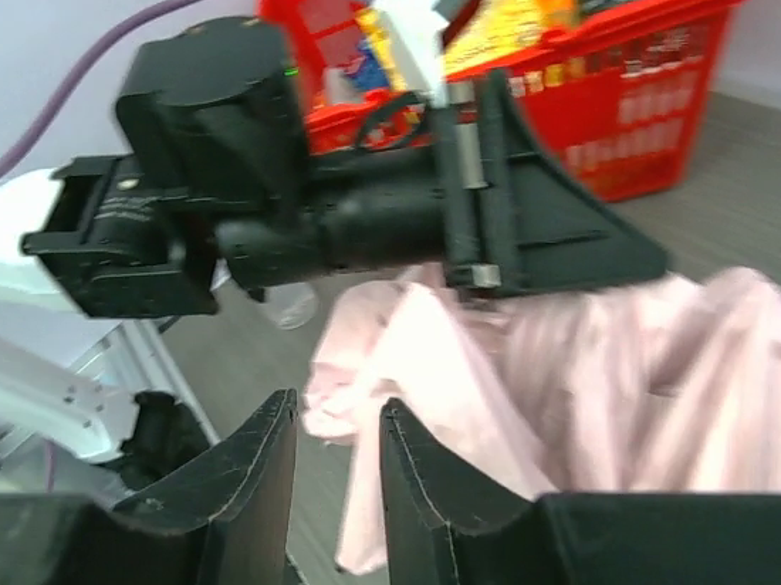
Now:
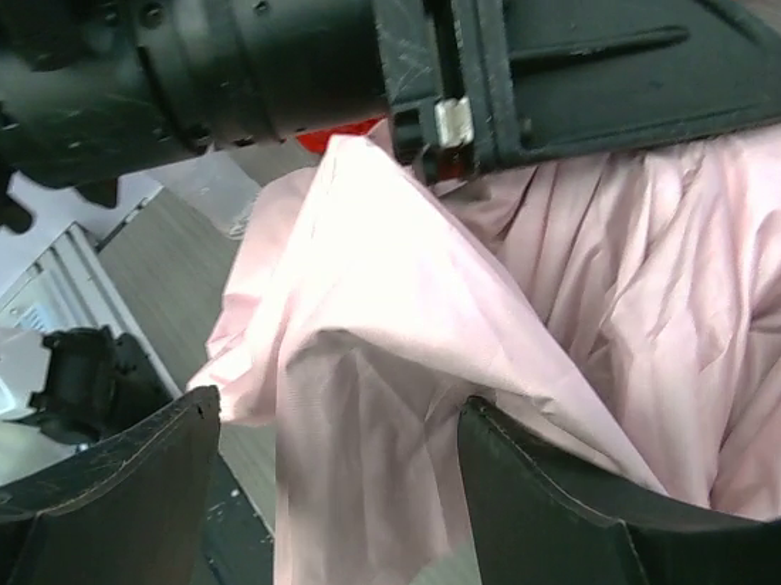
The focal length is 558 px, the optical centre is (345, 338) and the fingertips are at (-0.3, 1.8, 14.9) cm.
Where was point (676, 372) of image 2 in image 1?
[604, 414]
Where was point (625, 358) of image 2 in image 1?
[577, 403]
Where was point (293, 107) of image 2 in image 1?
[390, 256]
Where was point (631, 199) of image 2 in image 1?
[579, 316]
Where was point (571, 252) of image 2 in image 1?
[546, 342]
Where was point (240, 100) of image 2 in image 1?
[365, 251]
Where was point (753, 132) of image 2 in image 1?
[640, 283]
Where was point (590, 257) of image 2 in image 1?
[556, 346]
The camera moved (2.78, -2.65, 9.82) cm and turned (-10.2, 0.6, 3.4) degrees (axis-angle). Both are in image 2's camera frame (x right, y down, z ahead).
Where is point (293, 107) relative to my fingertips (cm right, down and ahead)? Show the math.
In image 1: (390, 256)
Lens distortion: small
Corrected for the turn = (390, 256) rotated by (10.2, -0.6, -3.4) degrees = (378, 148)
Shift in x = 378 - 293 = 85 px
Pixels from centre = 378 - 345 = 33 px
Depth = (focal length * move right - pixels from centre * move ahead) / shift = (558 * 2.78 - 33 * 9.82) / 85 = (1551.24 - 324.06) / 85 = 1227.18 / 85 = 14.4 cm
Right of the camera = (x - centre x) * depth / focal length = (293 - 345) * 14.4 / 558 = -1.3 cm
Down from the camera = (y - centre y) * depth / focal length = (107 - 338) * 14.4 / 558 = -6.0 cm
Offset = (right, down, depth) - fingertips = (-1.3, -6.0, 14.4) - (-0.3, 1.8, 14.9) = (-1.0, -7.8, -0.5) cm
Between the fingers? no
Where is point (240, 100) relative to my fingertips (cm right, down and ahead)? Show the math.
In image 1: (365, 251)
Lens distortion: small
Corrected for the turn = (365, 251) rotated by (10.2, -0.6, -3.4) degrees = (351, 144)
Shift in x = 351 - 240 = 111 px
Pixels from centre = 351 - 345 = 6 px
Depth = (focal length * move right - pixels from centre * move ahead) / shift = (558 * 2.78 - 6 * 9.82) / 111 = (1551.24 - 58.92) / 111 = 1492.32 / 111 = 13.4 cm
Right of the camera = (x - centre x) * depth / focal length = (240 - 345) * 13.4 / 558 = -2.5 cm
Down from the camera = (y - centre y) * depth / focal length = (100 - 338) * 13.4 / 558 = -5.7 cm
Offset = (right, down, depth) - fingertips = (-2.5, -5.7, 13.4) - (-0.3, 1.8, 14.9) = (-2.2, -7.5, -1.5) cm
Between the fingers? no
